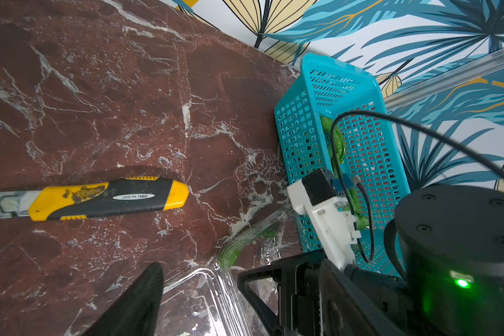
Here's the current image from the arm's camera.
**Question:** Would a move to the left bring the gripper in line with the teal basket at x=334, y=88? (Y/N)
**Answer:** N

**Question:** Up-down offset from the TCP line to the teal basket at x=334, y=88, per the wrist camera?
**Answer:** up: 0.014 m

**Question:** Looking at the gripper, is the yellow utility knife at x=143, y=194 off to its left or its right?
**Answer:** left

**Question:** If we only count the gripper's forward direction, how far is the teal basket at x=334, y=88 from the fingertips?
**Answer:** 0.357 m

